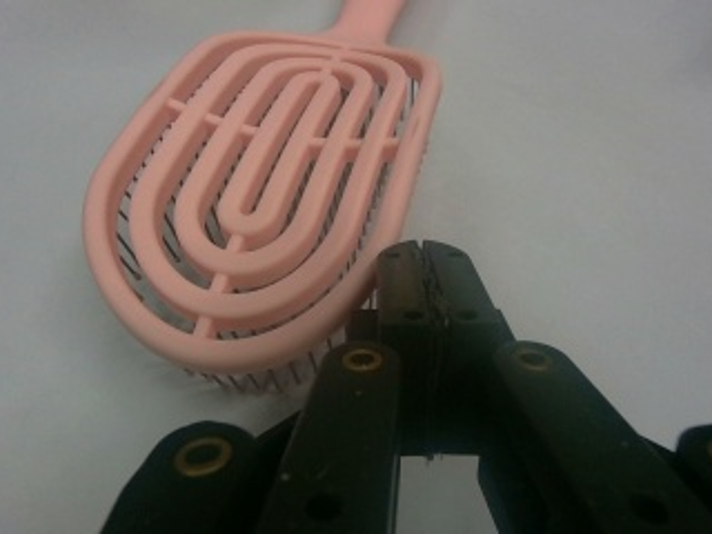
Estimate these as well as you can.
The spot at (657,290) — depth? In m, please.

About 0.140m.

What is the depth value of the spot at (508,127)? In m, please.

About 0.178m.

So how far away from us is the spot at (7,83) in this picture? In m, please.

About 0.184m.

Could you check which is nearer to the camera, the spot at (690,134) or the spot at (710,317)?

The spot at (710,317).

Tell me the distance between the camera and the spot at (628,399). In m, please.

About 0.122m.

